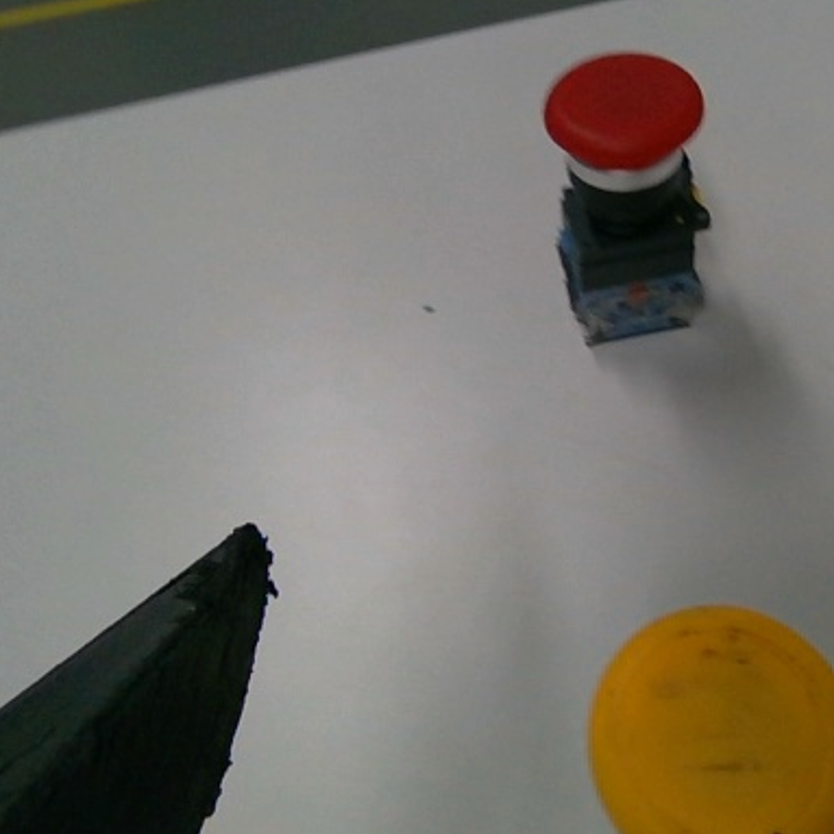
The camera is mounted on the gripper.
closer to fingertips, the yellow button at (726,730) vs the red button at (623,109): the yellow button
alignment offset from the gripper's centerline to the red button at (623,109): 0.4 inches to the right, 0.8 inches up
